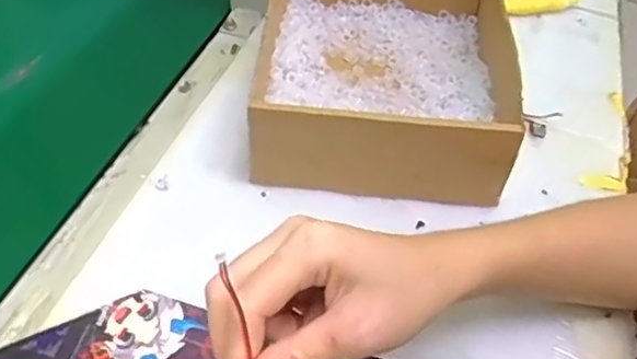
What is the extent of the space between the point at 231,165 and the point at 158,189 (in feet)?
0.17

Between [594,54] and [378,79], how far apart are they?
0.19 m

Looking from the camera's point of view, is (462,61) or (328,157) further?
(462,61)

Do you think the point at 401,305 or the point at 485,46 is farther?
the point at 485,46

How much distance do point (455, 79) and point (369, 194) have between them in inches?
5.07

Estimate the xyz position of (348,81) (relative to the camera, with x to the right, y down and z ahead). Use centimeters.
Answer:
(2.4, -7.7, 50.9)

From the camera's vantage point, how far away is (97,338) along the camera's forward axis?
0.36m

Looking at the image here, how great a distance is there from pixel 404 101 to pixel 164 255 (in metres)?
0.21

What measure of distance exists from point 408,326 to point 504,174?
0.572ft

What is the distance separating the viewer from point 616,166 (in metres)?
0.47

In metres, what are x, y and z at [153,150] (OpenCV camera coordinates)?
(-0.117, -0.021, 0.470)

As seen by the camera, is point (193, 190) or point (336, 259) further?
point (193, 190)

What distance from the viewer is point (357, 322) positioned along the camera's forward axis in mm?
263

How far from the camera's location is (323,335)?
262 mm

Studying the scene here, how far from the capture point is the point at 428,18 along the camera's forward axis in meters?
0.54

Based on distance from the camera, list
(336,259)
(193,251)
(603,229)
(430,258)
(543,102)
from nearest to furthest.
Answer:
1. (336,259)
2. (430,258)
3. (603,229)
4. (193,251)
5. (543,102)

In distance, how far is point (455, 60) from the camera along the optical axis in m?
0.52

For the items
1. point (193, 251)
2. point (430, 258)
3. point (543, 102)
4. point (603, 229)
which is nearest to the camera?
point (430, 258)

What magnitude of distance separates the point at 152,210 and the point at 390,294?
0.690 ft

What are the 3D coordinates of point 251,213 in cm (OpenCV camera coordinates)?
(-4.3, 2.2, 42.7)

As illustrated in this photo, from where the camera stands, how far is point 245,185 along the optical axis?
17.24 inches

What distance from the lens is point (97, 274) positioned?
15.79 inches

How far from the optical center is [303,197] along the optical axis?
0.43 metres
